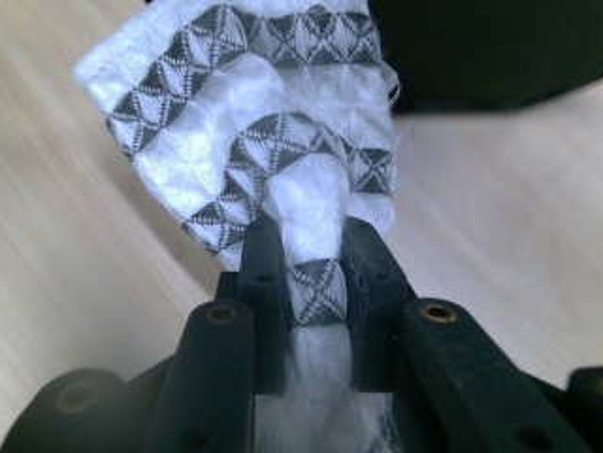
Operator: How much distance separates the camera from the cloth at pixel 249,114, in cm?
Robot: 8.5 centimeters
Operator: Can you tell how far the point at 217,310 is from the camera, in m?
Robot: 0.068 meters
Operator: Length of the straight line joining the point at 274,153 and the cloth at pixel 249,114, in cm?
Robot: 1.1 centimeters
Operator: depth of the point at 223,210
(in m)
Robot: 0.089 meters
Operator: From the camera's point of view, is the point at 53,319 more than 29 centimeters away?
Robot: no
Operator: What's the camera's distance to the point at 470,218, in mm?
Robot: 153 millimeters
